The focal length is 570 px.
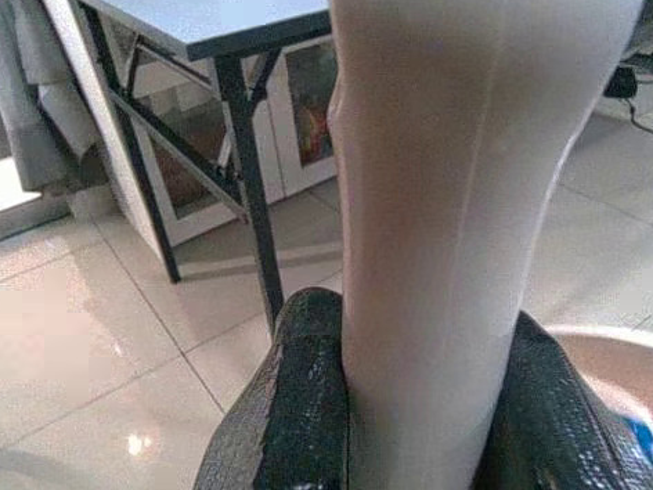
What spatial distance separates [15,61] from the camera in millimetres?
1250

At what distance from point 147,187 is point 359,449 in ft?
3.840

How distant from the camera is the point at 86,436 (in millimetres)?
975

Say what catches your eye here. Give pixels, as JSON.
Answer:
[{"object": "broom", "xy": [464, 215]}]

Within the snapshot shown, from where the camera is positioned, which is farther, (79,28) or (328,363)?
(79,28)

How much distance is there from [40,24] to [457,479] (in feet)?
4.481

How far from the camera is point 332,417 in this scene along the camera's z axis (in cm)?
6.1

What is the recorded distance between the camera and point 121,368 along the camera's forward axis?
1086 millimetres

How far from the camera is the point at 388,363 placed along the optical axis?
6.3 centimetres

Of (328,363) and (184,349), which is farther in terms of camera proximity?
(184,349)

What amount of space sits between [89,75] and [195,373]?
61.9cm

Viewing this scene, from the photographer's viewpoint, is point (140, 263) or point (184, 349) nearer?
point (184, 349)

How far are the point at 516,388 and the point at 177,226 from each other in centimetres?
129.9

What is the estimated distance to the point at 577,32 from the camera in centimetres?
6.7

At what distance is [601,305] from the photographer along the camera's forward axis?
1032mm

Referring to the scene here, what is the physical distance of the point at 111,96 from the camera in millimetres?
1030

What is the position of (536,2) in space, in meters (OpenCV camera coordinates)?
(0.023, -0.027, 0.062)

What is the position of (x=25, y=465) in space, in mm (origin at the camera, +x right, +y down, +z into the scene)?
(-498, 367, 947)
